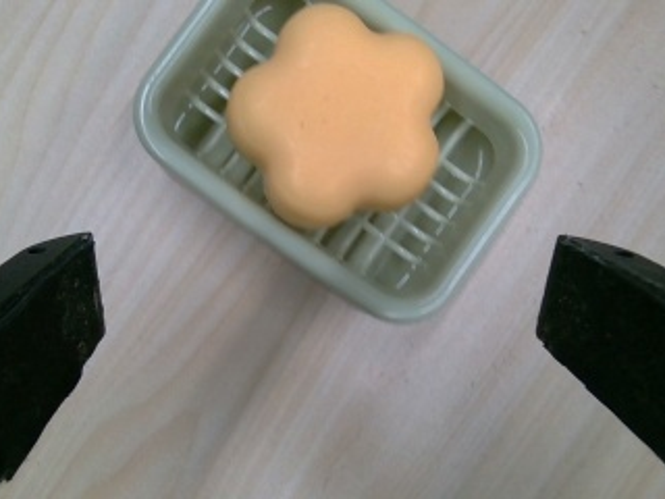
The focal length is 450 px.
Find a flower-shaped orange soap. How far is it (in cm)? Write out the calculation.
Pixel: (329, 107)
Edges: (272, 204), (413, 37)
Span in pixels = √((413 − 272)² + (204 − 37)²) = 219 px
Physical span ≈ 6.3 cm
Distance = focal length × physical span / span in pixels = 450 × 6.3 / 219 = 12.9 cm
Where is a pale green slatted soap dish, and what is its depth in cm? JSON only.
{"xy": [393, 258], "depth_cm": 16.2}
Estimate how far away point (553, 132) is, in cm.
17.9
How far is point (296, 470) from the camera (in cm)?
17.7
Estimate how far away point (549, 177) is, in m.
0.18
